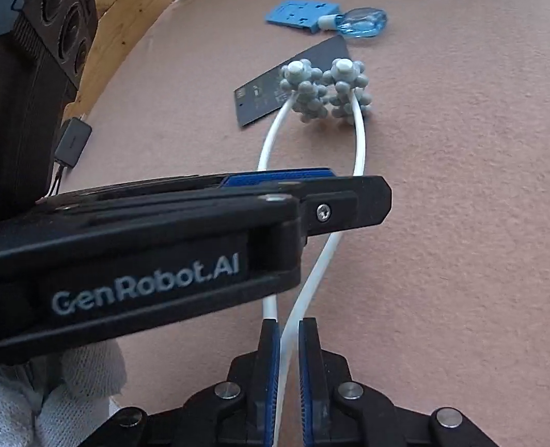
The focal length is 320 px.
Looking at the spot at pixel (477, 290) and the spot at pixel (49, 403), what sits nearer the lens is the spot at pixel (49, 403).
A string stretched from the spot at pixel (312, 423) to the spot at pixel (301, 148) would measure 159 mm.
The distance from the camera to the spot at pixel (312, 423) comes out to 66 mm.
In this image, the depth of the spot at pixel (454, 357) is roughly 113 mm.
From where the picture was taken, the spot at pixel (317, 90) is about 163 mm away.
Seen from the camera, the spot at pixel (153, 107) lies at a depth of 320 mm.
